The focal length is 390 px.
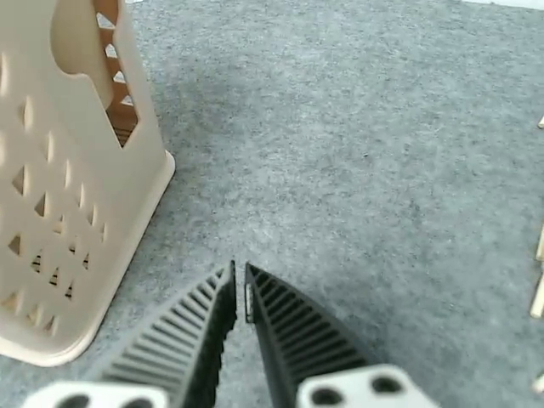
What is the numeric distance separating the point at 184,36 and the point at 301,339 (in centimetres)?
27.5

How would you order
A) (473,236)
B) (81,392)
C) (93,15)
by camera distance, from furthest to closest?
(473,236), (93,15), (81,392)

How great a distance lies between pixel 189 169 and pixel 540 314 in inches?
7.94

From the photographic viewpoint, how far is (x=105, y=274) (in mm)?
187

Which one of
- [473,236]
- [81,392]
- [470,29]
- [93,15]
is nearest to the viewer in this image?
[81,392]

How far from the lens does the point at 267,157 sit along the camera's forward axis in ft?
0.791

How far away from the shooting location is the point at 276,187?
0.753ft

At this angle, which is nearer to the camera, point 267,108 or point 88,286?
point 88,286

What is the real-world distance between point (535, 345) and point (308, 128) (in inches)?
6.71

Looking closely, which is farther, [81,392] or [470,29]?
[470,29]

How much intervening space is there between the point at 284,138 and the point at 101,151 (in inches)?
4.71

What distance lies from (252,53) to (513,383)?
260mm

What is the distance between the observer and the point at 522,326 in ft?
0.624

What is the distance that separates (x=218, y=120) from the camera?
257 mm

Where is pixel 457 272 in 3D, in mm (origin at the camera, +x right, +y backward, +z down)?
(102, -204, 38)

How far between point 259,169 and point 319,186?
0.038m

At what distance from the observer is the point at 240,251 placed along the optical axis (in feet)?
0.676

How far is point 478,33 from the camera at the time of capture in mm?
324

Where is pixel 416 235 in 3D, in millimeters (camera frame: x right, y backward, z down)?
(84, -213, 20)

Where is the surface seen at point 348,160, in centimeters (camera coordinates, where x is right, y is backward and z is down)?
(5.4, -24.1, -2.5)

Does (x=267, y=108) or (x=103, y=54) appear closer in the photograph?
(x=103, y=54)

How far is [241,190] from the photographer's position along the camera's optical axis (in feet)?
0.745

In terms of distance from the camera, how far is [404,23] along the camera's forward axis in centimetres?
32.3
